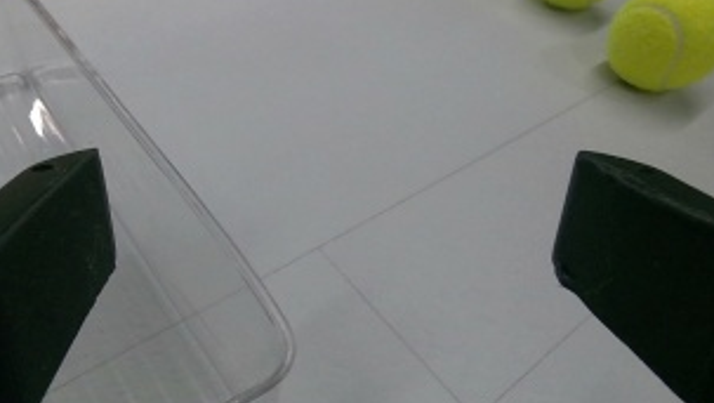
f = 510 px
- the spot at 222,147 compared to the spot at 387,100, nearer: the spot at 222,147
- closer: the spot at 243,97 or the spot at 463,272: the spot at 463,272
- distance the spot at 243,97 to the spot at 192,295: 5.2in
- distance from camera to the spot at 309,319: 7.7in
